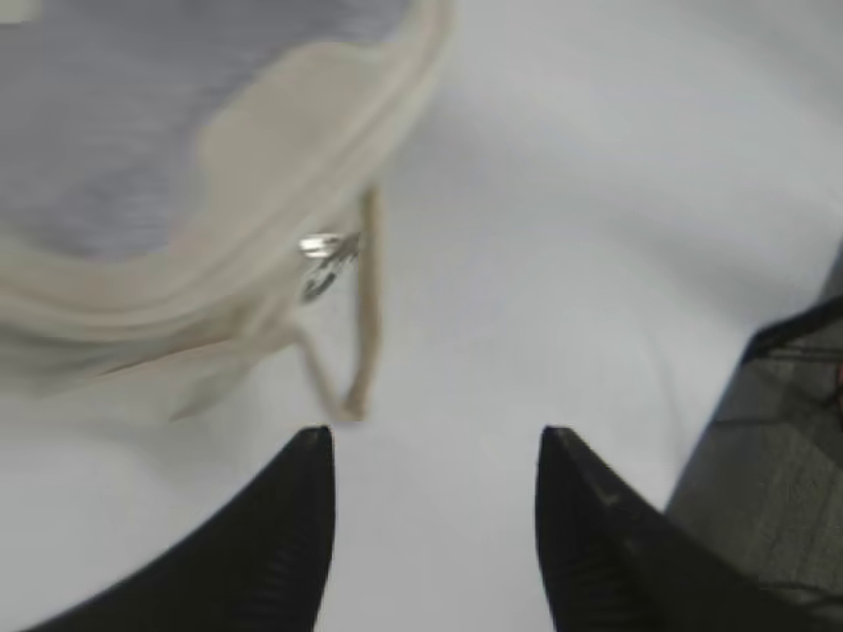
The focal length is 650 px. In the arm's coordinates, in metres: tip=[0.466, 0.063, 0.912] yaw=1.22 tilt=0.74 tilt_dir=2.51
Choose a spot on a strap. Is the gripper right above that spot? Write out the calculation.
Strap: pixel (362, 331)
Where the gripper would land: (334, 504)
Gap right in the image ≈ 0.010 m
Gap up in the image ≈ 0.076 m
Image right, in the arm's axes = (cos(yaw), sin(yaw)) = (cos(1.22), sin(1.22)) = (0.344, 0.939)
Image up, in the arm's axes = (-sin(yaw), cos(yaw)) = (-0.939, 0.344)
Move = gap right · image right + gap up · image up = 0.010 · (0.344, 0.939) + 0.076 · (-0.939, 0.344) = (-0.068, 0.036) m
Target = tip + move = (0.466, 0.063) + (-0.068, 0.036) = (0.398, 0.099) m
Distance to move = √((-0.068)² + 0.036²) = 0.077 m
Lined up (within 0.02 m)? 0.077 ≥ 0.02, so no
